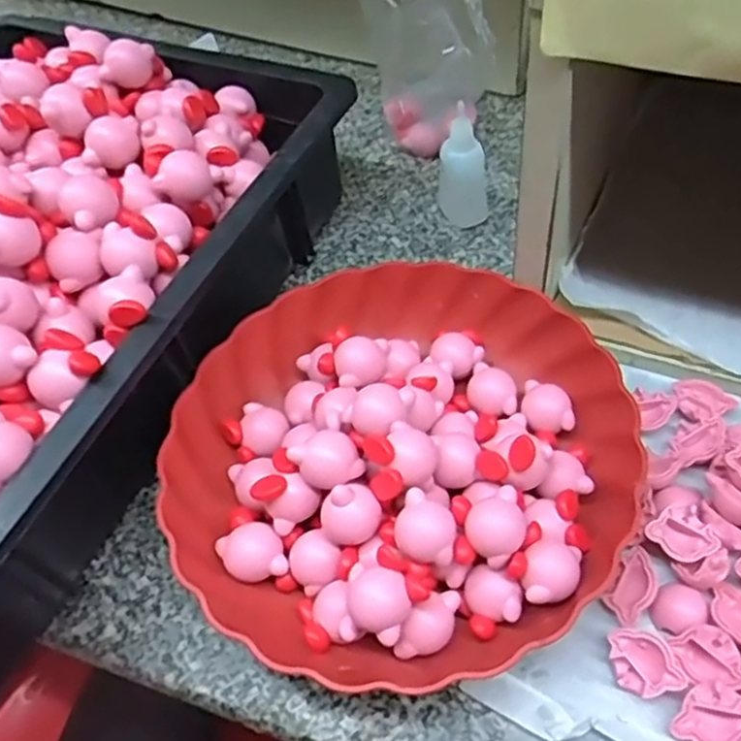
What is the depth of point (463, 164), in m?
0.479
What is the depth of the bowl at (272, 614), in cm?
37.8
